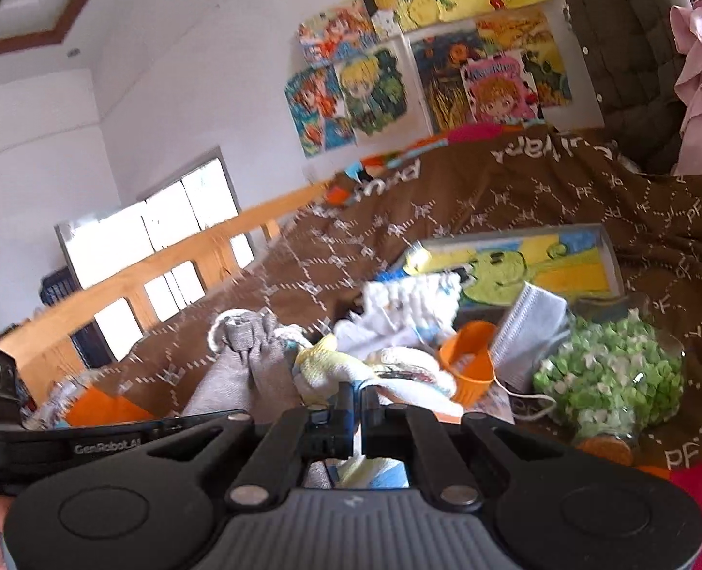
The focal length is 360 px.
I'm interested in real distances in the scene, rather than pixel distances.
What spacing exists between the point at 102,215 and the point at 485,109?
2429 mm

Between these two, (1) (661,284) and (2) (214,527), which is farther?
(1) (661,284)

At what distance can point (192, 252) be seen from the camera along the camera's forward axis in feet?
2.38

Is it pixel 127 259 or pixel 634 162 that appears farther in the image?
pixel 127 259

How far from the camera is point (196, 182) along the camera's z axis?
6.103ft

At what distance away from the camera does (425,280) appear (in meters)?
0.45

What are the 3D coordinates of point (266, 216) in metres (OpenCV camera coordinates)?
(-0.229, -0.186, 0.945)

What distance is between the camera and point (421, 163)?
84.6cm

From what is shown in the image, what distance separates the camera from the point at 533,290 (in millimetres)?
258

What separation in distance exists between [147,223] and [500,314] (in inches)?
93.56

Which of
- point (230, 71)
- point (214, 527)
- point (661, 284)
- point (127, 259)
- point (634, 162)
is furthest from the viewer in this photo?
point (127, 259)

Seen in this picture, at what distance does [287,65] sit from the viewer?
1.31 m

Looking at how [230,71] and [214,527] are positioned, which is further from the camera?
[230,71]

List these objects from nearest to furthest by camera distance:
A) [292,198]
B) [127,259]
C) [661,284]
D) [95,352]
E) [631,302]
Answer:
[631,302] → [661,284] → [292,198] → [95,352] → [127,259]

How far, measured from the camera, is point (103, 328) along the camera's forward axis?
1473mm

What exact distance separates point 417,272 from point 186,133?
169.0 centimetres

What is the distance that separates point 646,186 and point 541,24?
0.83m

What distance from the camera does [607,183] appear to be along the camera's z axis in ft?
1.67

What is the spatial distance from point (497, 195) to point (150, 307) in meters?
0.73

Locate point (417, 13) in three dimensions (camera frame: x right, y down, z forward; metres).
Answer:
(0.233, -0.987, 1.006)

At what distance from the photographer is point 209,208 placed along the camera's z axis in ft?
6.25

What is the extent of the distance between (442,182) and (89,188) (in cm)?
247.0

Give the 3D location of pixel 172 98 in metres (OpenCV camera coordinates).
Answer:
(-0.997, -1.061, 1.645)
